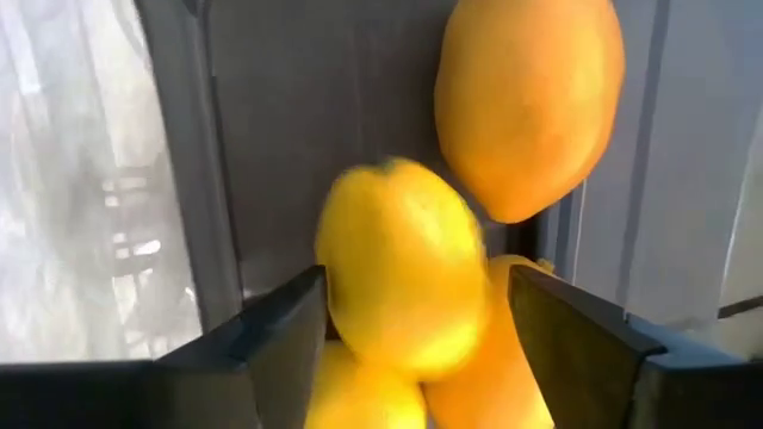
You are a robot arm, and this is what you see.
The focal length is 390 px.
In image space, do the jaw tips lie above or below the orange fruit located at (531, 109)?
In the picture, the jaw tips are below the orange fruit located at (531, 109).

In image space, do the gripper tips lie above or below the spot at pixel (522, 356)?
The gripper tips appear above the spot at pixel (522, 356) in the picture.

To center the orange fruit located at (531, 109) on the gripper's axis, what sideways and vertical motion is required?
Move 2.8 centimeters to the right and 4.6 centimeters up.

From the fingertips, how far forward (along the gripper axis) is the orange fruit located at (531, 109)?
1.1 centimeters forward.

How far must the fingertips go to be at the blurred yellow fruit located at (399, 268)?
I estimate 1.3 centimeters.

